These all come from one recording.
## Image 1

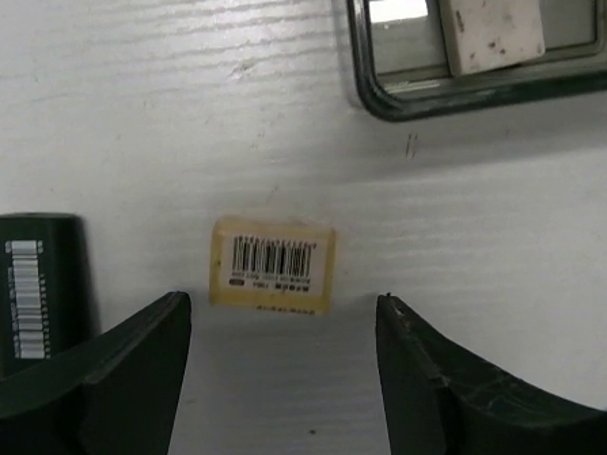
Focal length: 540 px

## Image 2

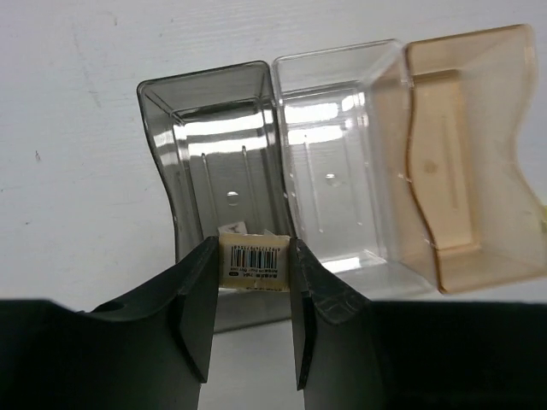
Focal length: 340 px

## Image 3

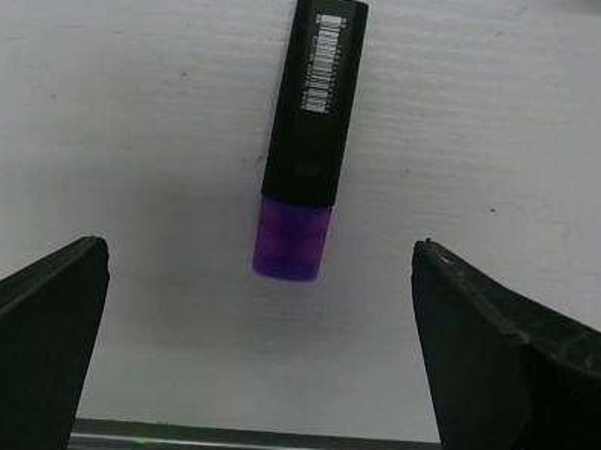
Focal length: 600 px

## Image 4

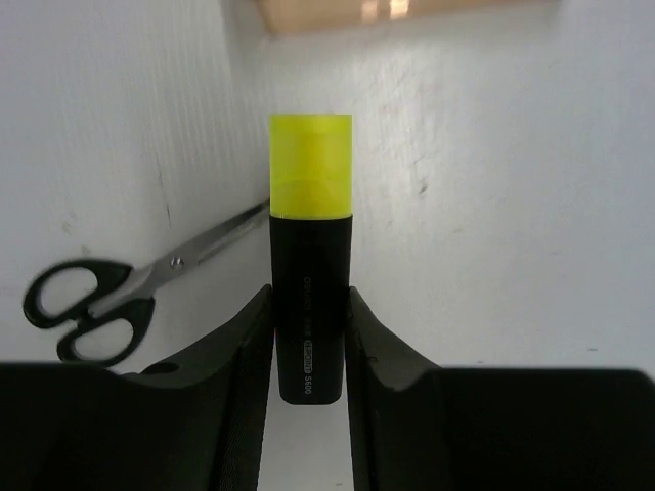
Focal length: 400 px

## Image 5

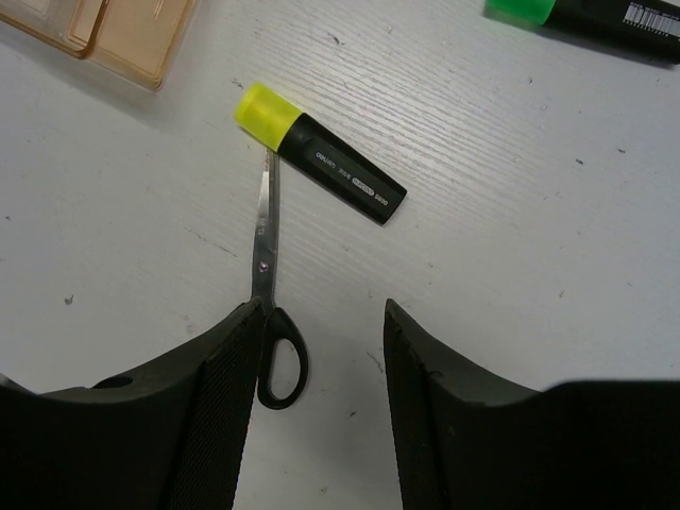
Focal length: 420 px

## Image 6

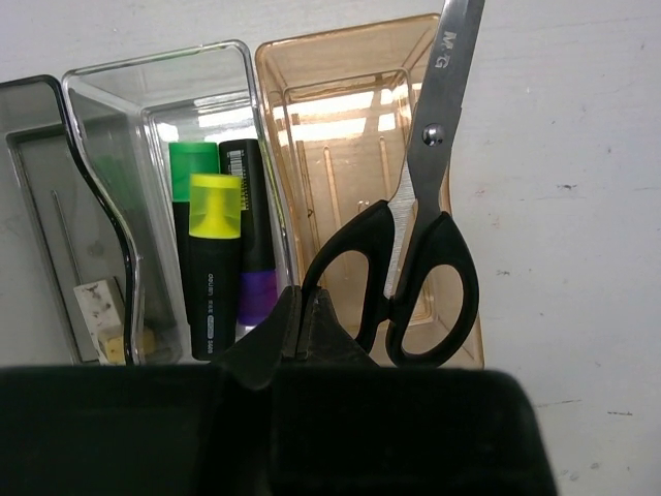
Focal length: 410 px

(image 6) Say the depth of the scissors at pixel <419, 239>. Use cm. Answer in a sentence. The camera is 14.0 cm from the scissors at pixel <419, 239>.
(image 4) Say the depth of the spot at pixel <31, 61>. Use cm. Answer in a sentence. The camera is 20.2 cm from the spot at pixel <31, 61>.
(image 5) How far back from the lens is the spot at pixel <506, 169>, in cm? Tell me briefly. 23.1 cm, roughly.
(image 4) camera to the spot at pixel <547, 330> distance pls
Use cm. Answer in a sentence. The depth is 24.0 cm.
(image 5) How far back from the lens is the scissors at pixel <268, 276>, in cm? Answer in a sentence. I'd estimate 25.1 cm.
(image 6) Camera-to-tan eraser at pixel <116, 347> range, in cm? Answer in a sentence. It's 20.9 cm away.
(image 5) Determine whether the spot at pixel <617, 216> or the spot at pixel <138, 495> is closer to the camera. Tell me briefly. The spot at pixel <138, 495>, I think.
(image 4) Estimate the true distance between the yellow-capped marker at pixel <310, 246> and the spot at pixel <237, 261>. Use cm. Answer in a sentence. My estimate is 11.1 cm.
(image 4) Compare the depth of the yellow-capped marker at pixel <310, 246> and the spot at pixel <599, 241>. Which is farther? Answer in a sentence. The spot at pixel <599, 241> is deeper.
